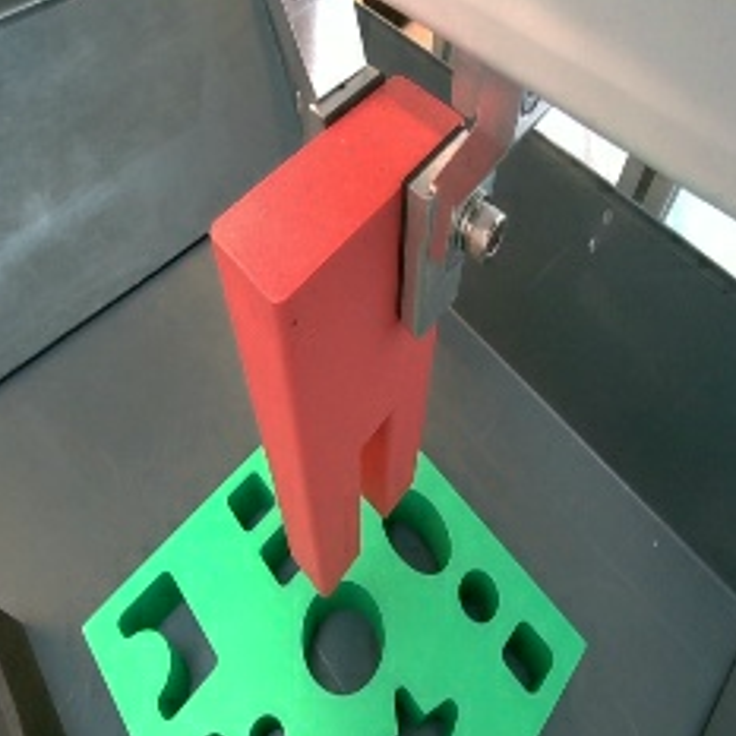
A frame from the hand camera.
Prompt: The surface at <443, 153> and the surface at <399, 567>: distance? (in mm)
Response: It's about 257 millimetres.

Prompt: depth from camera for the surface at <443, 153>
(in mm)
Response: 113 millimetres, roughly.

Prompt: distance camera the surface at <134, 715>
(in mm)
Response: That's 286 millimetres.

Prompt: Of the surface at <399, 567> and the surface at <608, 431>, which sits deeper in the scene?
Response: The surface at <608, 431> is deeper.

